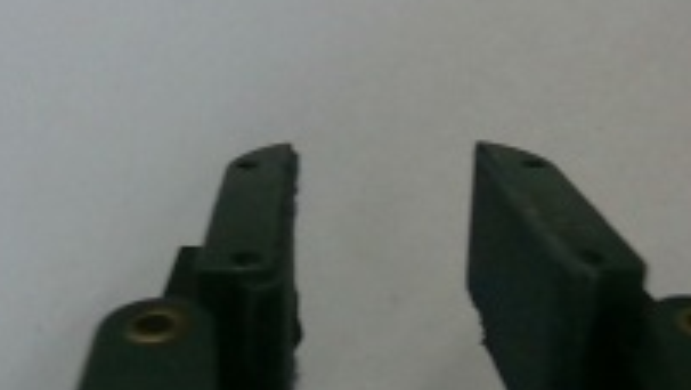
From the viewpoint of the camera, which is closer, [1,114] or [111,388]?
[111,388]

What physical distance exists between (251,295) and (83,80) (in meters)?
0.155

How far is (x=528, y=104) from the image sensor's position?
0.630 feet

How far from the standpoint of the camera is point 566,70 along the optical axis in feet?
0.644

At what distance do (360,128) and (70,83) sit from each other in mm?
86

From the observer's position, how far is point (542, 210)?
3.46 inches

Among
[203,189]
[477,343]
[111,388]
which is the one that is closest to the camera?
[111,388]

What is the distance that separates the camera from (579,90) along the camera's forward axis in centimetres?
19.3

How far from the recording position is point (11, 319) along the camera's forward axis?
175 mm

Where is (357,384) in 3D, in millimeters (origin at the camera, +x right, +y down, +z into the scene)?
(2, 40, 161)

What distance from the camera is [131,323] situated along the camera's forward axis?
73 mm

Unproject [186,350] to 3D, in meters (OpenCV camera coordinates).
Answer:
(-0.015, 0.014, 0.069)

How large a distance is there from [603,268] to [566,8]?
0.485 feet

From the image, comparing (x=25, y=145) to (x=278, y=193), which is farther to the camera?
(x=25, y=145)

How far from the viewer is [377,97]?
19.7 cm

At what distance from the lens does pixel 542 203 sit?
9.0cm

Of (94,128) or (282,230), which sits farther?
(94,128)

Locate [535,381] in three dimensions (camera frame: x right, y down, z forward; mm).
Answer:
(21, 21, 84)

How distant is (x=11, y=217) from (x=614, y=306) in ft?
0.522

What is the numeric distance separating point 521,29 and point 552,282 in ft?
0.457

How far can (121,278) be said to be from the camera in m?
0.178

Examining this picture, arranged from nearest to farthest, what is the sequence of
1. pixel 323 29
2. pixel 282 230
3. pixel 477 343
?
pixel 282 230, pixel 477 343, pixel 323 29

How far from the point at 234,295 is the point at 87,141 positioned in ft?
0.452
